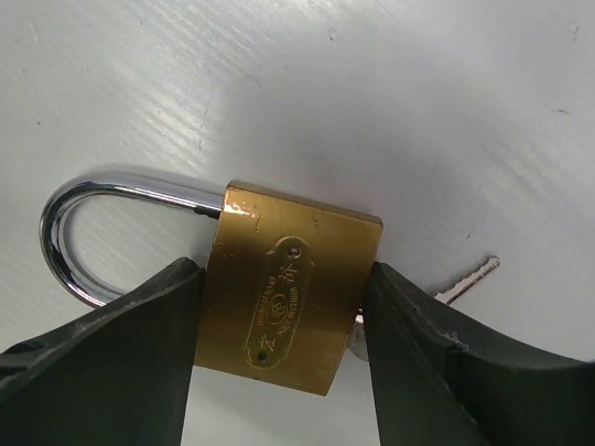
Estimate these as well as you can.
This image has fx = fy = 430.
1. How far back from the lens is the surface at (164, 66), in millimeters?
130
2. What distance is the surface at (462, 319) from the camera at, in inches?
3.6
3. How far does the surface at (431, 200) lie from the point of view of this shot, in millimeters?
144
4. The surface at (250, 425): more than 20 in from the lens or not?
No
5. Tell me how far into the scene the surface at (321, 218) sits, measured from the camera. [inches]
5.3
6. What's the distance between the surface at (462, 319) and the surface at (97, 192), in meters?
0.119
